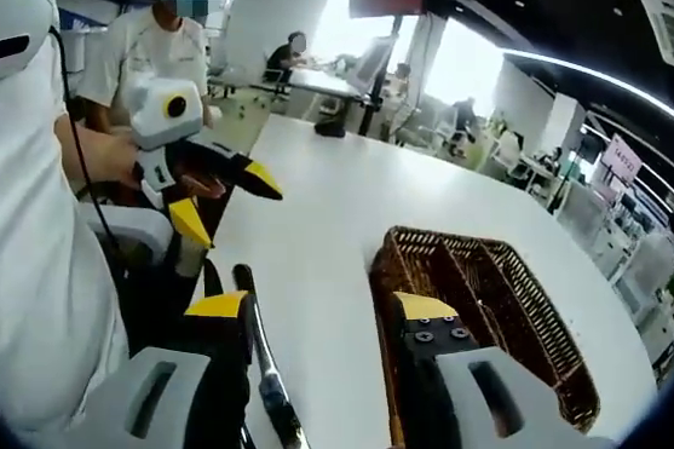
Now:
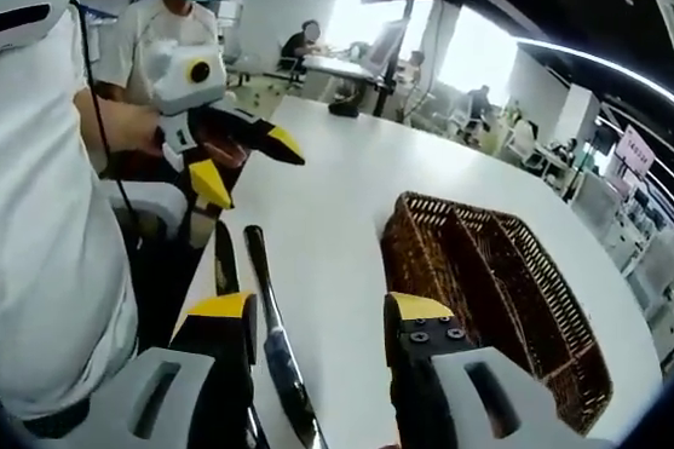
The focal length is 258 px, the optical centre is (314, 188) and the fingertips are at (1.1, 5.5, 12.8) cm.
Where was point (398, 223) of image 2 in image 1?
[387, 258]
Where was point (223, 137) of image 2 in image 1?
[201, 170]
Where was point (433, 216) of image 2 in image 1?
[422, 246]
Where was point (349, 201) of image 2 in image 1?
[336, 231]
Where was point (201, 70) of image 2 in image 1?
[178, 105]
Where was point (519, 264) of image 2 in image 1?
[507, 291]
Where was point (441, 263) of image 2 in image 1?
[429, 294]
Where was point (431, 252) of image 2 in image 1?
[419, 284]
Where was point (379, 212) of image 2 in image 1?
[367, 243]
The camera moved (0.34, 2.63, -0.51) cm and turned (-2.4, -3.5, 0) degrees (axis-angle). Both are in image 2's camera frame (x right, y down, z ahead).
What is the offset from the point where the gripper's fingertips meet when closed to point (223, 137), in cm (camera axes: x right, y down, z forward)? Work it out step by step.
Match in image 1: (201, 170)
Lens distortion: too large to triangulate
Depth by eye: about 27.8 cm
Right of the camera: about -10.4 cm
Down from the camera: about -5.9 cm
Offset = (right, down, depth) - fingertips = (-10.4, -5.9, 27.8) - (1.1, 5.5, 12.8) = (-11.5, -11.4, 15.0) cm
If I closed now, would that point be between the fingertips? no
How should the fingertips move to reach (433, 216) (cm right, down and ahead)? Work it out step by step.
Match in image 1: (422, 246)
Lens distortion: too large to triangulate
Depth by eye: about 31.0 cm
Right of the camera: about 15.6 cm
Down from the camera: about 3.6 cm
Offset = (right, down, depth) - fingertips = (15.6, 3.6, 31.0) - (1.1, 5.5, 12.8) = (14.5, -1.9, 18.2) cm
If I closed now, would that point be between the fingertips? no
